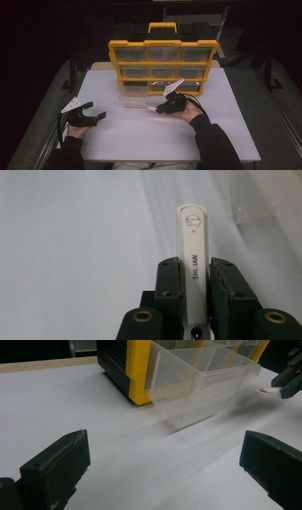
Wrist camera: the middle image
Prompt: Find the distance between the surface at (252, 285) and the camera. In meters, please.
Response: The z-distance from the camera to the surface at (252, 285) is 0.165 meters.

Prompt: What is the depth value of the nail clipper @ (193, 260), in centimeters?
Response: The z-distance from the camera to the nail clipper @ (193, 260) is 9.0 centimeters.

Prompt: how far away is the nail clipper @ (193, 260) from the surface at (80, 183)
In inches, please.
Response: The segment joining the surface at (80, 183) and the nail clipper @ (193, 260) has a length of 8.1 inches.

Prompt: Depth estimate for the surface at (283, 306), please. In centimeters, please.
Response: The camera sees the surface at (283, 306) at a depth of 15.3 centimeters.

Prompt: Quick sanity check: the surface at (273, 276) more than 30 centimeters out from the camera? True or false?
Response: false

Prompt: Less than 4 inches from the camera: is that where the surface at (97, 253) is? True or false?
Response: false

